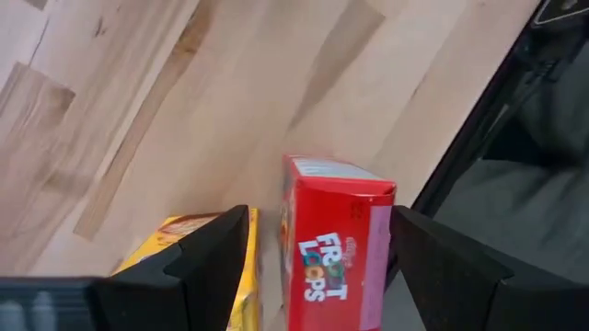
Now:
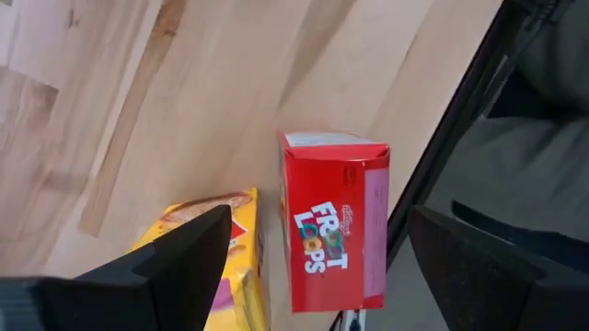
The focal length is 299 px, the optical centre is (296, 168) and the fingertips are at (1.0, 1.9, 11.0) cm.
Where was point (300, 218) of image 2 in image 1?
[304, 246]
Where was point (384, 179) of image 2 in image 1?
[388, 216]
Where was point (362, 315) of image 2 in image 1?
out of view
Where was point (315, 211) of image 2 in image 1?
[320, 241]
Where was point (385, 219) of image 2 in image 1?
[385, 254]
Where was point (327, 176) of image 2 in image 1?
[334, 208]
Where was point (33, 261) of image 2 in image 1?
[23, 261]
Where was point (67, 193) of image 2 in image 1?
[69, 194]
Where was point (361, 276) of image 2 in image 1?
[358, 308]
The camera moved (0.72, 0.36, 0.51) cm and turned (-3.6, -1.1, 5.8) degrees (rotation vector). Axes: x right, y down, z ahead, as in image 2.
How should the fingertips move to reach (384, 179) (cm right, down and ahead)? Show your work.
Same point in image 1: (388, 216)
Lens distortion: small
Without the rotation = (388, 216) rotated by (3.6, 1.1, -5.8) degrees = (397, 187)
Parallax in x = 397 - 384 = 13 px
Pixels from centre = 397 - 296 = 101 px
Depth = (focal length * move right - pixels from centre * move ahead) / parallax = (299 * 0.72 - 101 * 0.51) / 13 = (215.28 - 51.51) / 13 = 163.77 / 13 = 12.6 cm
Right of the camera = (x - centre x) * depth / focal length = (384 - 296) * 12.6 / 299 = 3.7 cm
Down from the camera = (y - centre y) * depth / focal length = (179 - 168) * 12.6 / 299 = 0.5 cm
Offset = (right, down, depth) - fingertips = (3.7, 0.5, 12.6) - (1.0, 1.9, 11.0) = (2.7, -1.4, 1.6) cm
Between the fingers? no
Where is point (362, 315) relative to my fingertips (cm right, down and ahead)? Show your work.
Same point in image 1: out of view, so can't triangulate
Depth: about 26.6 cm
Right of the camera: about 5.9 cm
Down from the camera: about 13.3 cm
Offset = (right, down, depth) - fingertips = (5.9, 13.3, 26.6) - (1.0, 1.9, 11.0) = (4.9, 11.4, 15.6) cm
Between the fingers? no
